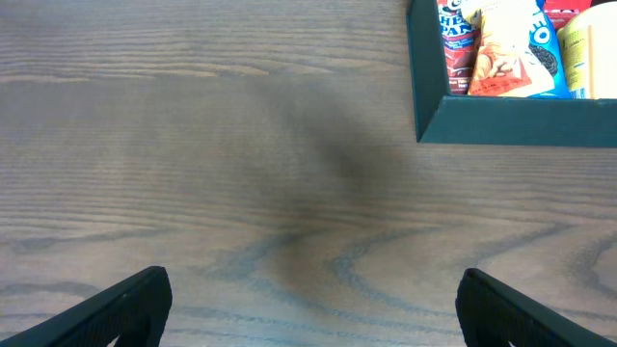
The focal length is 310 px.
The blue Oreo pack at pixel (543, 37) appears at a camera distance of 271 mm.
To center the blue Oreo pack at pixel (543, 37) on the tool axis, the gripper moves 203 mm right and 60 mm up.
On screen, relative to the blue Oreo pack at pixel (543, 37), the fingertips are lower.
